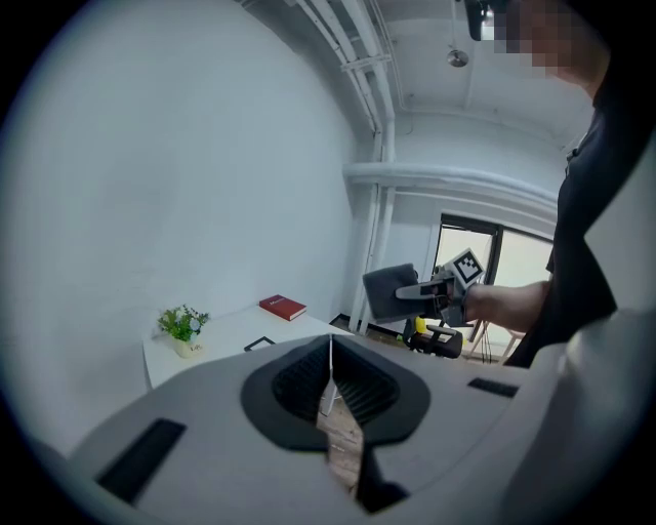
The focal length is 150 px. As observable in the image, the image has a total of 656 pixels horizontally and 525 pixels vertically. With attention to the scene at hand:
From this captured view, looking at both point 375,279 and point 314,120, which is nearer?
point 375,279

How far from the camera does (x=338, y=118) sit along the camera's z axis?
127.2cm

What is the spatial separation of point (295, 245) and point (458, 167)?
1.65 metres

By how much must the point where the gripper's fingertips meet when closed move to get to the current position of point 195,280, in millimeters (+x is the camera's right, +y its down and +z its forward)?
(-613, 34, 464)

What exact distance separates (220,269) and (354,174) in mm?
1598

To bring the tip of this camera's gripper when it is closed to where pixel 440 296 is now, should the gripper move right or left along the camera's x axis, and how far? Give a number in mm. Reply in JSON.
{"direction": "right", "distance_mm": 224}

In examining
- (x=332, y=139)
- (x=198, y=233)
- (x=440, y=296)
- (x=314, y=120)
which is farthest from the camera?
(x=332, y=139)

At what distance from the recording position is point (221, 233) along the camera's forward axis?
0.66 m

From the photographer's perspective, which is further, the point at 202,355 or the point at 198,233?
the point at 198,233

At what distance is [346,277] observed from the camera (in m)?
2.21

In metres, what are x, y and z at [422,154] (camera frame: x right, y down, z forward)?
(1.117, -1.268, 1.448)

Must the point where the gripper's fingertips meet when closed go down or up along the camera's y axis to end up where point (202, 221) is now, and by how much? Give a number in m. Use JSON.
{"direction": "up", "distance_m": 0.227}

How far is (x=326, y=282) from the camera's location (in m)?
1.72

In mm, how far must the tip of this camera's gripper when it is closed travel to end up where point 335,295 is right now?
1962

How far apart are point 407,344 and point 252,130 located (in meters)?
2.11

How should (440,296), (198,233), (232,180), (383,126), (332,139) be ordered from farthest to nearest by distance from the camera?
(383,126)
(332,139)
(232,180)
(198,233)
(440,296)

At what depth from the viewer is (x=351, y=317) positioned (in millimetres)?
2041

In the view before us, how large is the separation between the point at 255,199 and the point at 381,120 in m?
1.88

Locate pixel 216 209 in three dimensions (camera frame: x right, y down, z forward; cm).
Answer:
(-51.7, -23.9, 60.7)

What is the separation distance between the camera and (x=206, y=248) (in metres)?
0.60

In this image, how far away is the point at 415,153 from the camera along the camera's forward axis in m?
1.48

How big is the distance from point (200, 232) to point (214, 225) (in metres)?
0.08

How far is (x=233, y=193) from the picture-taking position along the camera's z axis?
66.0cm

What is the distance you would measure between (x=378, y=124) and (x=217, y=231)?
2049 millimetres

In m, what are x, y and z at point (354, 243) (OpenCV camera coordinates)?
(0.356, -0.246, 2.114)

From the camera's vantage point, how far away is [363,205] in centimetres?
200.3

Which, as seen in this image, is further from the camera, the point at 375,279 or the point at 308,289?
the point at 308,289
